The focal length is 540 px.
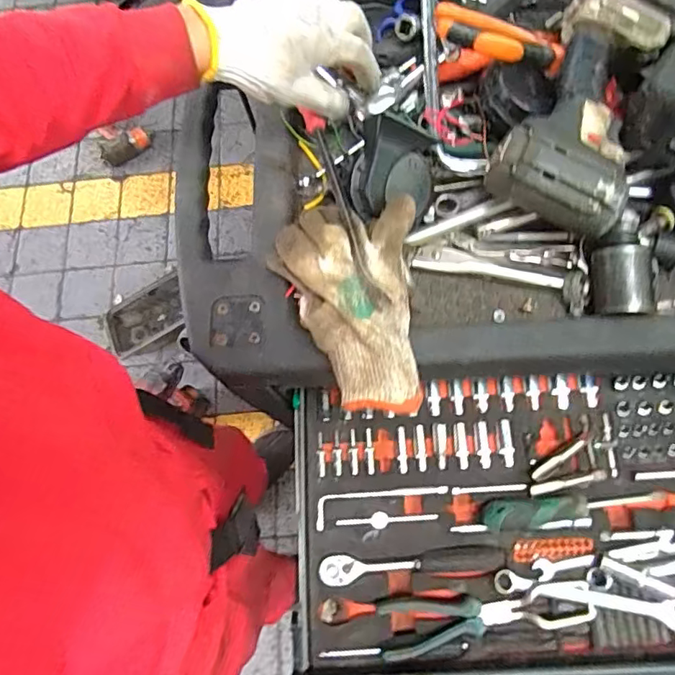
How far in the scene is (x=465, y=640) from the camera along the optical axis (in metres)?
0.577

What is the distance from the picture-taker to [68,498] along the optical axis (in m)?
0.306

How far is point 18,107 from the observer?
0.379 metres

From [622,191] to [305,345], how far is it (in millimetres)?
299

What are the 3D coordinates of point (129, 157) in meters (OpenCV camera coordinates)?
(-0.630, -0.551, 1.635)

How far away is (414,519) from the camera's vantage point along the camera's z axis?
0.616 meters

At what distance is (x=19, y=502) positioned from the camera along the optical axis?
10.81 inches

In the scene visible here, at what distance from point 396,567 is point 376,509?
0.061 meters

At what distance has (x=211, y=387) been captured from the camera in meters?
1.469

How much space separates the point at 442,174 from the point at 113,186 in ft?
4.522

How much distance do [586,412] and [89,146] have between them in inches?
61.88

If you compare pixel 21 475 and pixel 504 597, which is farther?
pixel 504 597

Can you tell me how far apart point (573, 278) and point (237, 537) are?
407 millimetres

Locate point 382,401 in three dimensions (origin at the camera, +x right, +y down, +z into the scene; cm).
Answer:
(3.7, 5.0, 44.1)

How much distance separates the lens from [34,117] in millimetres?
386

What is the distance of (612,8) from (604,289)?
241 millimetres

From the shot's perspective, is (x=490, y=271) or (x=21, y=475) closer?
(x=21, y=475)

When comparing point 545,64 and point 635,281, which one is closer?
point 635,281

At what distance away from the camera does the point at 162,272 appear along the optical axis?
154.5 centimetres

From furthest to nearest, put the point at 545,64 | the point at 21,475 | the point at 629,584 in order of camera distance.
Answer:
the point at 629,584 → the point at 545,64 → the point at 21,475

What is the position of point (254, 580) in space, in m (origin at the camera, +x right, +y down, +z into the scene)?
(-0.094, 0.275, 0.648)

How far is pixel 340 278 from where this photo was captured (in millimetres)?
445

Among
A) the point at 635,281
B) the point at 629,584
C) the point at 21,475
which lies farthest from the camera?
the point at 629,584
